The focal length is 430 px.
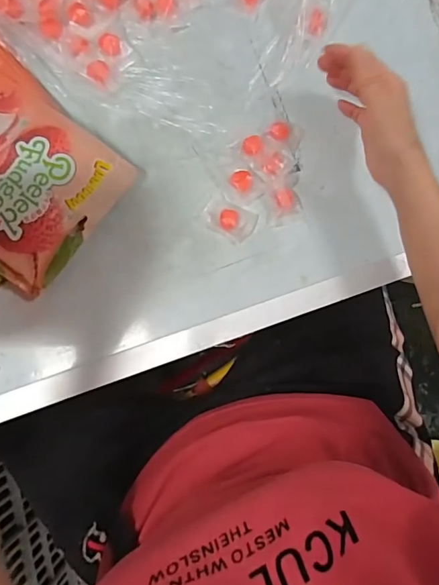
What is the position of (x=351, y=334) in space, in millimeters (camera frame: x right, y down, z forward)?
(158, 46, 501)

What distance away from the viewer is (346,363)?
0.497 m

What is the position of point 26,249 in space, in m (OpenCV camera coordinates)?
(-0.180, -0.045, 0.430)

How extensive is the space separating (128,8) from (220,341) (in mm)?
370

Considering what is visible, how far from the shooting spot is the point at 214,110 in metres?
0.448

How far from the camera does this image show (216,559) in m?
0.258

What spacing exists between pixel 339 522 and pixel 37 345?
321 mm

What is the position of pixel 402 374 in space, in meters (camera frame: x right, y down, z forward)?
(0.214, 0.091, 0.488)

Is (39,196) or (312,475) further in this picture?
(39,196)

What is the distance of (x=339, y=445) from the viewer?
1.206 ft

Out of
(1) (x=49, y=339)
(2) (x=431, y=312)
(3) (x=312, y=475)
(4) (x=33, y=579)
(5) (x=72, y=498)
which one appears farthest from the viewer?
(4) (x=33, y=579)

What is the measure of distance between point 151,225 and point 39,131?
0.139 meters

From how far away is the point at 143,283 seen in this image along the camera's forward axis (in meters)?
0.439

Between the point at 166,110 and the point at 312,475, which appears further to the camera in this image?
the point at 166,110

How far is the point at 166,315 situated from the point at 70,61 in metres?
0.285

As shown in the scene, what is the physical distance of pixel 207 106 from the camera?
0.448 meters

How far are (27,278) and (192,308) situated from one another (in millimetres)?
159

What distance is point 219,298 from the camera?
438 mm

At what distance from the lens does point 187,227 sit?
1.446ft

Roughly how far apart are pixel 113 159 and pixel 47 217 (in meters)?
0.084

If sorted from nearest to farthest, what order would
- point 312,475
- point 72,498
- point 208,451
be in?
1. point 312,475
2. point 208,451
3. point 72,498

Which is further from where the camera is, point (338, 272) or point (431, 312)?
point (338, 272)

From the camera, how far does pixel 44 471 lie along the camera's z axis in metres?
0.537
